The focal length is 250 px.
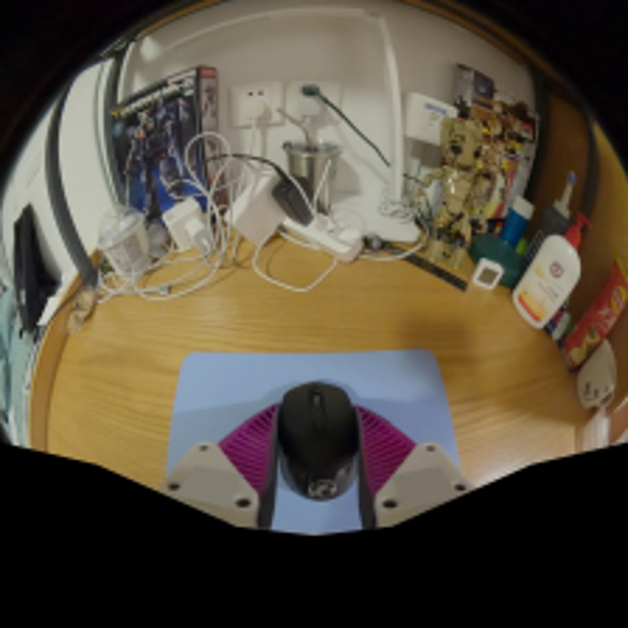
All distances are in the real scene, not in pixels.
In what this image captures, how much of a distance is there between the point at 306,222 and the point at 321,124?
19.5cm

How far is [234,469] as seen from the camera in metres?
0.081

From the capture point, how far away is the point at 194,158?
0.966 feet

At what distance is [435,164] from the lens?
0.376 metres

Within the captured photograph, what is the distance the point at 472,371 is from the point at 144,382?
366 millimetres

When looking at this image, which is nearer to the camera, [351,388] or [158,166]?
[351,388]

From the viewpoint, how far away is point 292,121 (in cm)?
32.2

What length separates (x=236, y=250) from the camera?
0.348 m

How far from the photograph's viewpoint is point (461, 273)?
33.6 centimetres

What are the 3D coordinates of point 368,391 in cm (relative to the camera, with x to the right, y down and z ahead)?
(5.1, 7.3, 21.9)

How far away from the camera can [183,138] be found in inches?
10.27

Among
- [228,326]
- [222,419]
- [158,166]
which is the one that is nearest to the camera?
[222,419]

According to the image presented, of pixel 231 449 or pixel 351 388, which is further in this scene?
pixel 351 388

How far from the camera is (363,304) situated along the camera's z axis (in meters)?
0.289

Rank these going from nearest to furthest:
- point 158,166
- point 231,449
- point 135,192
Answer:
point 231,449
point 158,166
point 135,192

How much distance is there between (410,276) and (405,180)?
201mm

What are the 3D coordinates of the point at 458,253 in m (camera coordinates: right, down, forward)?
(0.224, -0.092, 0.327)

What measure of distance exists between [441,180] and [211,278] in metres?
0.380

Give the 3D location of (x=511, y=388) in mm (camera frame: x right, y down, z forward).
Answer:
(238, 91, 211)

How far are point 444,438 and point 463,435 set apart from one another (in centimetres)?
2.5

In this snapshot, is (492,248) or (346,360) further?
(492,248)

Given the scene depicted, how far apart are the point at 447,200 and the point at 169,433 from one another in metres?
0.464

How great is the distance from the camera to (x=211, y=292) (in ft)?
0.967
